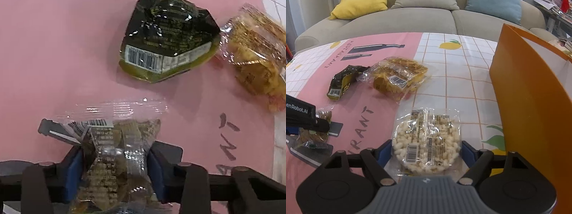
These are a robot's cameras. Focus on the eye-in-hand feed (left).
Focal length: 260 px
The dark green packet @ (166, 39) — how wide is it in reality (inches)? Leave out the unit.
2.6
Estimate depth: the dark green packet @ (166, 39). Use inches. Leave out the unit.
7.5
